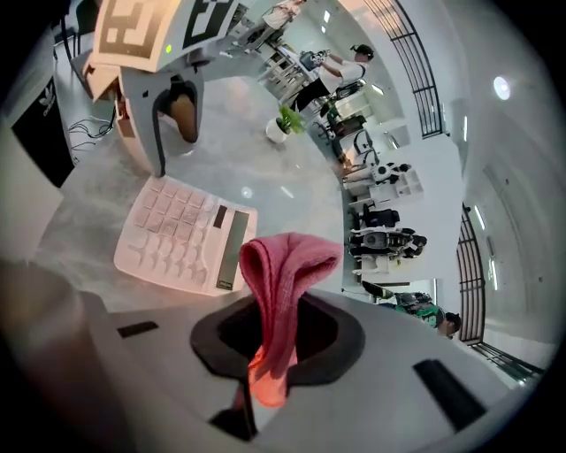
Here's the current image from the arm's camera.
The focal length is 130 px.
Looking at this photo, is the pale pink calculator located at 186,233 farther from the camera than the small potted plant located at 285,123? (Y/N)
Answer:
N
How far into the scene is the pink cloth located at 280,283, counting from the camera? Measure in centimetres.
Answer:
8.0 centimetres
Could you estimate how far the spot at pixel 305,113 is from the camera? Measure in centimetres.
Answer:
251.9 centimetres
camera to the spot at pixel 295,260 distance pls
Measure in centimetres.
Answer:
8.6 centimetres
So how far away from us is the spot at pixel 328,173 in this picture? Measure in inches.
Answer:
22.1 inches
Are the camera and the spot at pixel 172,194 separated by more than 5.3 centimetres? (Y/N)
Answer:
Y
